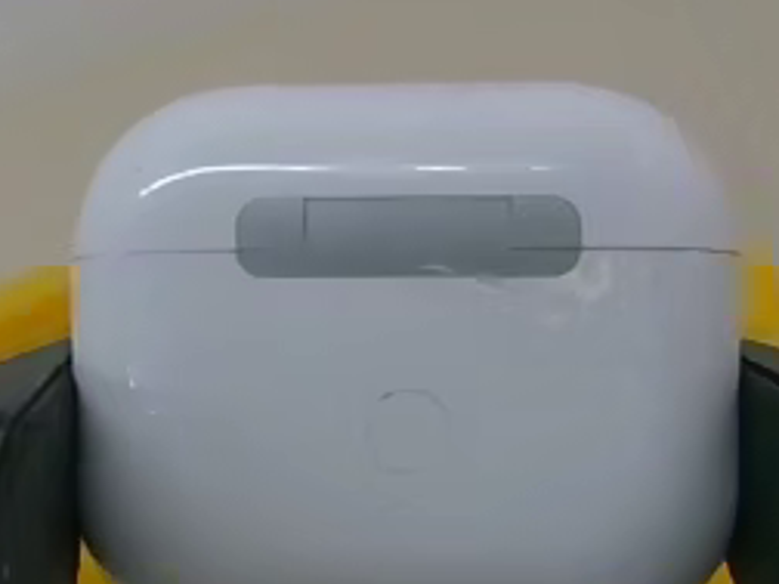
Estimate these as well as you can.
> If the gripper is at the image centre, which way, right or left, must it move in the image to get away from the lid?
Left.
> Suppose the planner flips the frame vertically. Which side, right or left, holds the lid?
Right.
